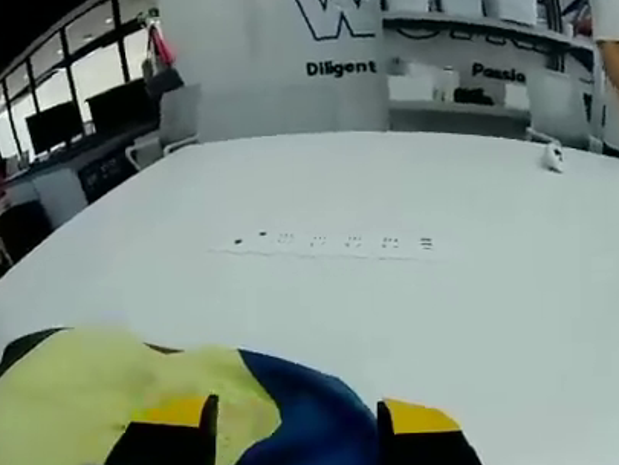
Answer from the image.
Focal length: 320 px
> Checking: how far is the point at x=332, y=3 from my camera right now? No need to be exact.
199 centimetres from the camera.
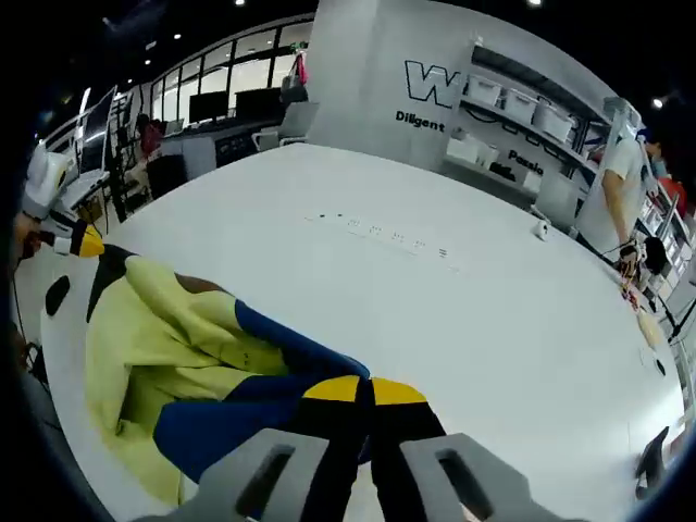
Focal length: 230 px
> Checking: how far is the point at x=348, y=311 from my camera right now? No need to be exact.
26 centimetres from the camera.
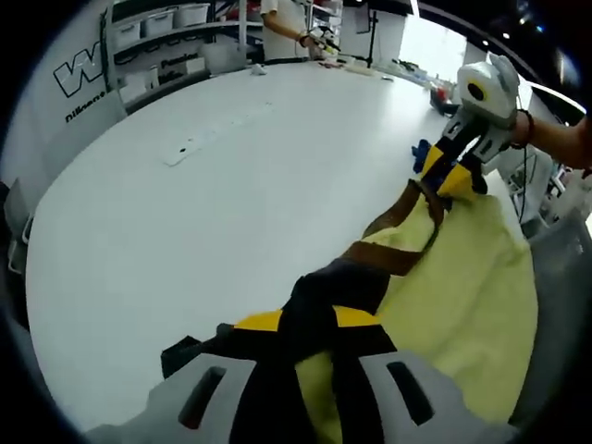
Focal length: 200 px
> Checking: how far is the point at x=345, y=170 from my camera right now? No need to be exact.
22 centimetres from the camera.
